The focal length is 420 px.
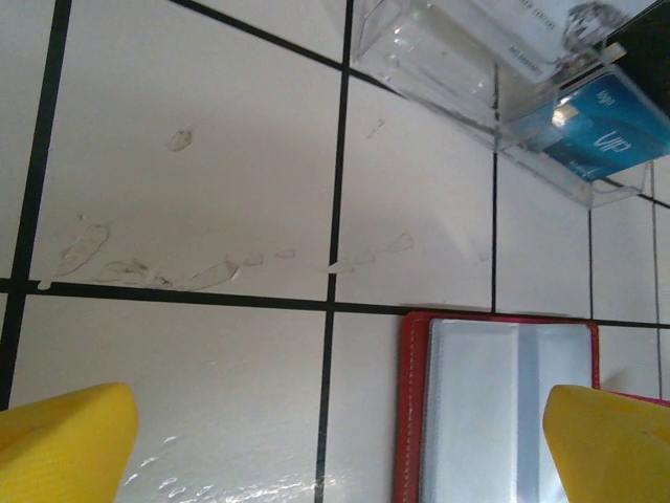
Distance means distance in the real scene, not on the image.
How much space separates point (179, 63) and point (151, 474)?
0.431ft

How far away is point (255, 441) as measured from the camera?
0.14m

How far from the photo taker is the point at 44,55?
0.12 m

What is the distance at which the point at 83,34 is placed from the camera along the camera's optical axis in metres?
0.12

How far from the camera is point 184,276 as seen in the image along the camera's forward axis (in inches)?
5.28

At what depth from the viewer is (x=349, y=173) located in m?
0.17

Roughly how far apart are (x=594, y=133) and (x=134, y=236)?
0.764ft

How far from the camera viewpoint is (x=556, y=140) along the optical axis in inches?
8.49

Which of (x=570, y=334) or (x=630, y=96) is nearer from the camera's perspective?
(x=630, y=96)

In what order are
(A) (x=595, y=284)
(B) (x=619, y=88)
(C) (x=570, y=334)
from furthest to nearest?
(A) (x=595, y=284), (C) (x=570, y=334), (B) (x=619, y=88)

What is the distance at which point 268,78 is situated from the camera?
0.15 m

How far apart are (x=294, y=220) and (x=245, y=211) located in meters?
0.02

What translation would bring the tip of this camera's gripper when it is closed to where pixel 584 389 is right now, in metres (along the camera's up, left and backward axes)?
(0.006, -0.051, 0.008)

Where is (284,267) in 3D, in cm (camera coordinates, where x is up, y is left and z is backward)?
(-0.5, 1.8, -15.3)

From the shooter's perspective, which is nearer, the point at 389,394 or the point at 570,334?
the point at 389,394

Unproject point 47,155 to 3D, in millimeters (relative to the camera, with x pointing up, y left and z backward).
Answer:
(28, 81, -116)

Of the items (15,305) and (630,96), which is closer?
(15,305)

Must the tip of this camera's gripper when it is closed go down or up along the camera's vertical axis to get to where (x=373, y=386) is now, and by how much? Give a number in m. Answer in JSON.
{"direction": "down", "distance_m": 0.020}

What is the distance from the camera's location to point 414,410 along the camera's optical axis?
0.17 meters

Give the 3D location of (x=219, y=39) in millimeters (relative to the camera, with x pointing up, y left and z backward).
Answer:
(76, 40, -146)

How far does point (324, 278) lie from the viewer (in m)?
0.16

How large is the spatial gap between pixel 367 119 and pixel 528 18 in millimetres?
82

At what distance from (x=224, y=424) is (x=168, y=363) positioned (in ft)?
0.09

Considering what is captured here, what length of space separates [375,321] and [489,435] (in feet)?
0.26

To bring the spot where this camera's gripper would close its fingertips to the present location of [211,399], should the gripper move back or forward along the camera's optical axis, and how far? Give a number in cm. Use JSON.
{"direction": "forward", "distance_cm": 4.2}

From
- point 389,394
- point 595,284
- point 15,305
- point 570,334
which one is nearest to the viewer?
point 15,305

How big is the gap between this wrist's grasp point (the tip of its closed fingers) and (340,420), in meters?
0.07
